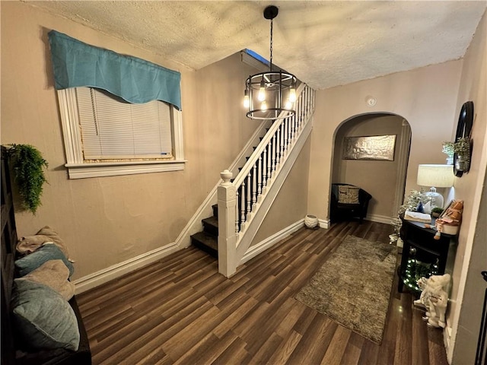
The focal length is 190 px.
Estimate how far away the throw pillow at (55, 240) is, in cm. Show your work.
Edge pixels: (36, 232), (70, 258)
Actual span ≈ 37.4 cm
Span in pixels = √((70 − 36)² + (258 − 232)²) = 43 px
Distance from the camera = focal length × actual span / span in pixels = 190 × 37.4 / 43 = 165.3 cm
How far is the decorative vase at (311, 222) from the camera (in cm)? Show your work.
Edge pixels: (304, 221), (318, 221)
Actual span ≈ 28.1 cm
Span in pixels = 318 − 304 = 14 px
Distance from the camera = focal length × actual span / span in pixels = 190 × 28.1 / 14 = 381.4 cm
